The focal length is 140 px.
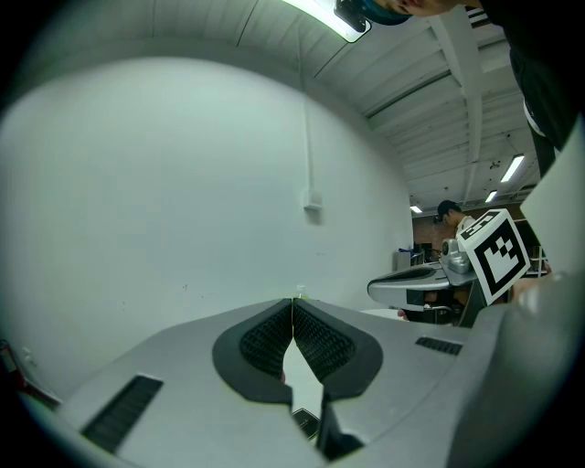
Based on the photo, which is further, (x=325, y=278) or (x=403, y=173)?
(x=403, y=173)

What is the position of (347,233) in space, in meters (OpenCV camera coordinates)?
(0.353, 0.010, 0.830)

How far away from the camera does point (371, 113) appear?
48.11 inches

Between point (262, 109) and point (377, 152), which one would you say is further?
point (377, 152)

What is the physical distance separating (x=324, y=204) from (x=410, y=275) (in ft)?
2.033

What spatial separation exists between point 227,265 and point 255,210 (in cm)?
24.2

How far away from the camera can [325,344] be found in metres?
0.068

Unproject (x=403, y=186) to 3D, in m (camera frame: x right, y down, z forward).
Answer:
(1.641, -0.674, 1.642)

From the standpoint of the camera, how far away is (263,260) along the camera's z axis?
0.548 meters

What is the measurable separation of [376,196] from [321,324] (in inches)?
51.40

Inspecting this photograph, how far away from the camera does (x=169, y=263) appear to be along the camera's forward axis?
37.6 cm

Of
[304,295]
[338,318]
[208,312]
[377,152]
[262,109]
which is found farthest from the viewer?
[377,152]

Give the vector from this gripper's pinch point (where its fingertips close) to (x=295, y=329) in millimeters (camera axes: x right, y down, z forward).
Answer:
(-5, 25, -13)

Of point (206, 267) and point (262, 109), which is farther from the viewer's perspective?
point (262, 109)

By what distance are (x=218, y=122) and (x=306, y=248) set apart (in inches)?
28.42

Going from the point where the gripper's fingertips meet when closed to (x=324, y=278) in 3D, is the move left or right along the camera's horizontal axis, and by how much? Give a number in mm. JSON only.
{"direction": "right", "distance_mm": 164}

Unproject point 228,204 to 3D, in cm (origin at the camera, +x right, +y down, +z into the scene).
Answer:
(-24.3, -10.7, 49.8)

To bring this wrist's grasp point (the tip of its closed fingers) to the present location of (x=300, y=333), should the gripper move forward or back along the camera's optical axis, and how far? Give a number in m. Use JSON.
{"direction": "back", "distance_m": 0.018}

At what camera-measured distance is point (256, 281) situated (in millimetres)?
523

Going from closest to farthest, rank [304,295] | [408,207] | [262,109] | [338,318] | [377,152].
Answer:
1. [338,318]
2. [304,295]
3. [262,109]
4. [377,152]
5. [408,207]

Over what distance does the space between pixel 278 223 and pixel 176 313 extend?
529mm

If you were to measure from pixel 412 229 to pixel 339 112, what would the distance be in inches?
72.72

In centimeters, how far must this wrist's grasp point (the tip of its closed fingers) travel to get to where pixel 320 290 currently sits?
63.6

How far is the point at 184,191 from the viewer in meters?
0.418

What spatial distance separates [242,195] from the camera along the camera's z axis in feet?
1.740

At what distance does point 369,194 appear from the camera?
1034 millimetres

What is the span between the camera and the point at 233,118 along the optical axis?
0.523 meters
